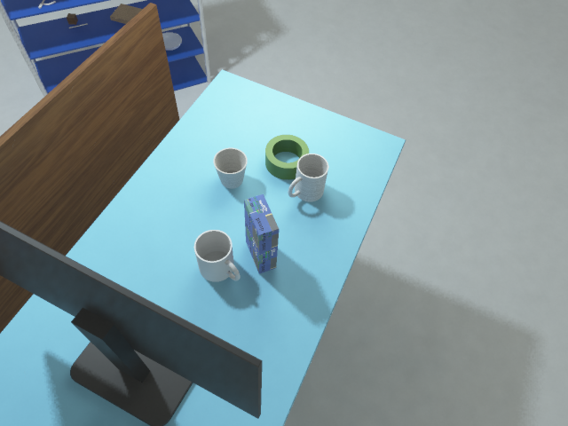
Need depth of the monitor @ column 113, row 325 from the camera. Measure in centimeters. 68.3 cm
Need depth of the box @ column 261, row 233 from the camera. Measure in centimeters. 89.4 cm
Need depth of the mug @ column 306, row 184 from the camera. Measure in centimeters. 109.2 cm
Need depth of the surface at column 498, row 134 from the camera. Measure in centimeters. 251.5 cm
Need depth of the surface at column 294, row 151 from the camera. Measure in centimeters. 122.4 cm
